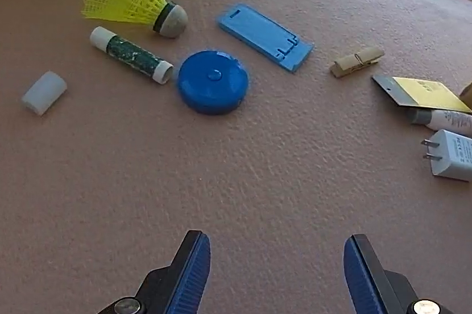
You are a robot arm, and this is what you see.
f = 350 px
If someone pokes the left side of the small white cylinder at (x=49, y=87) from the camera's perspective, does it slide farther or closer with respect to the blue round tape measure? Answer: Closer
If the photo were cut along a vertical line running between the blue round tape measure and the small white cylinder at (x=49, y=87), which piece would hold the small white cylinder at (x=49, y=87), the left or right one? Answer: Left
